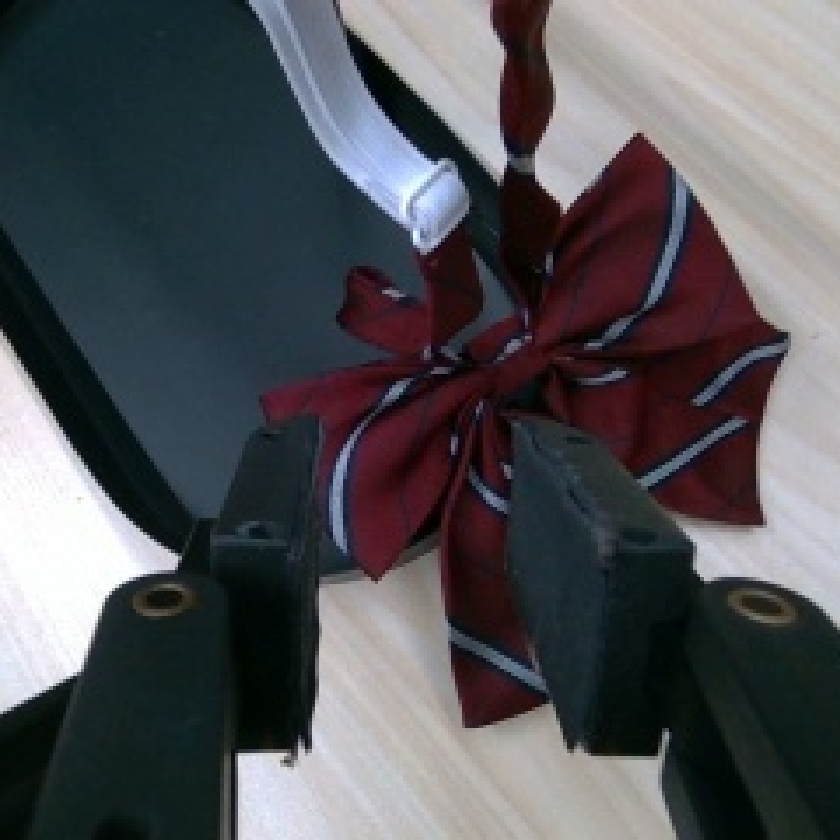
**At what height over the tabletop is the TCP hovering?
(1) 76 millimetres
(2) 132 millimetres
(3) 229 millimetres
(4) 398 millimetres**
2

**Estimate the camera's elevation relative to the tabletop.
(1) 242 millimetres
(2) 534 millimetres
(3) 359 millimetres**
1

